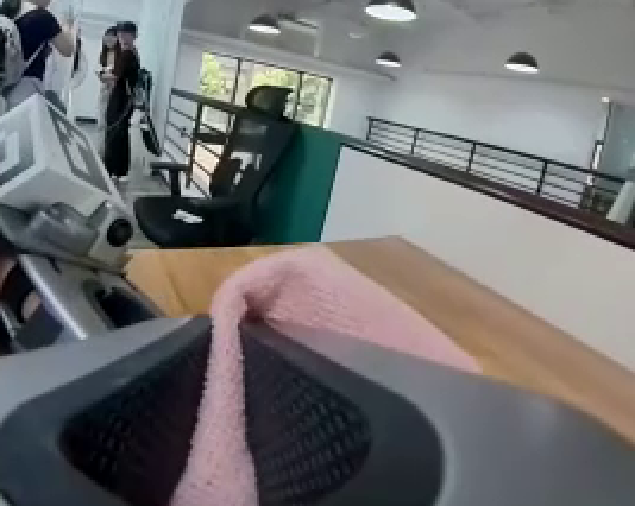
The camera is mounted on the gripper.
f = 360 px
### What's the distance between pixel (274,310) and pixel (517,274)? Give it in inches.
36.0 in

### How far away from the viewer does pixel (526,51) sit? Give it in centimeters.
476.6 cm

